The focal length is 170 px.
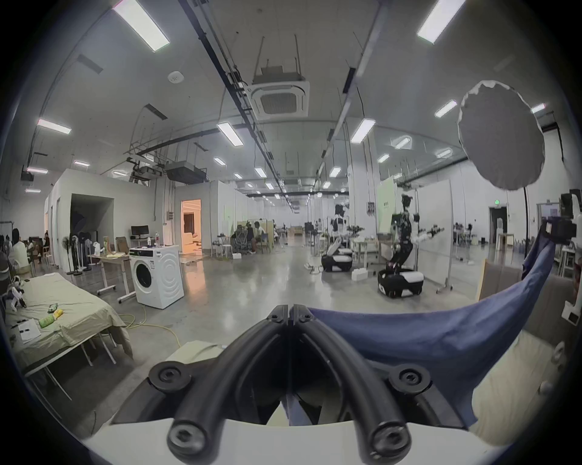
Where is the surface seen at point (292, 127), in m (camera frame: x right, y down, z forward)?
(0.035, -4.410, 6.327)

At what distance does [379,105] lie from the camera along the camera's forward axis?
4.524 metres

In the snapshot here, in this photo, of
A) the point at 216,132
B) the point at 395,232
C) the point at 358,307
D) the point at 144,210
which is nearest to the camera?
the point at 358,307

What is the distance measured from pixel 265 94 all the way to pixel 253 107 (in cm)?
41.0

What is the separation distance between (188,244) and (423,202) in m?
8.135

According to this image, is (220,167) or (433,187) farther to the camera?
(220,167)

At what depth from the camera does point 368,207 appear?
5.756 metres

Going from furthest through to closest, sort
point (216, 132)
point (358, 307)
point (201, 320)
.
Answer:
1. point (216, 132)
2. point (358, 307)
3. point (201, 320)

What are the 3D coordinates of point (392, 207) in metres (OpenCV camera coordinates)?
(2.256, -0.574, 3.399)

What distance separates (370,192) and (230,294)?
558.4cm

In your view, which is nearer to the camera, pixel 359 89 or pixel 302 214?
pixel 359 89

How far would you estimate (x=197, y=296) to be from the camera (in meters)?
2.453

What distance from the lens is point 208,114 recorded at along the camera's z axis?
185.30 inches

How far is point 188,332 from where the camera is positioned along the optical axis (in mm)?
1418

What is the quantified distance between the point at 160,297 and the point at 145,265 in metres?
0.473

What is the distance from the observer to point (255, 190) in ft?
26.031

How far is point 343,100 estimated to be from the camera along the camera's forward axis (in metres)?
4.549

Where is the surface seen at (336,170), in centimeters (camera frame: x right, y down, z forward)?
(197.2, -272.6, 701.4)

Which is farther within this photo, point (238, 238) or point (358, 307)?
point (238, 238)

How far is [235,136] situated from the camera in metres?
3.832

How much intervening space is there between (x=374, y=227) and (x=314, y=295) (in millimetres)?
4132

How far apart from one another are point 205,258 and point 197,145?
512.1cm

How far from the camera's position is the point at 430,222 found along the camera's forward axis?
2.449 metres
